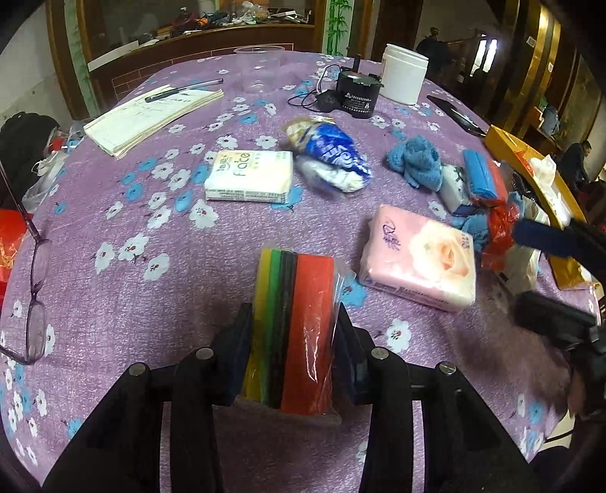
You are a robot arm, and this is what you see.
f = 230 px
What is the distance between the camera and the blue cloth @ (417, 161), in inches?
6.8
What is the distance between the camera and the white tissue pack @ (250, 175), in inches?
6.4
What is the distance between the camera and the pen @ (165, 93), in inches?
11.8
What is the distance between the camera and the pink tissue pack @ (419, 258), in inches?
4.8
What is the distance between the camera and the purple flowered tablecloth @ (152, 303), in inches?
4.9
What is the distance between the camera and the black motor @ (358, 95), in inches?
9.6
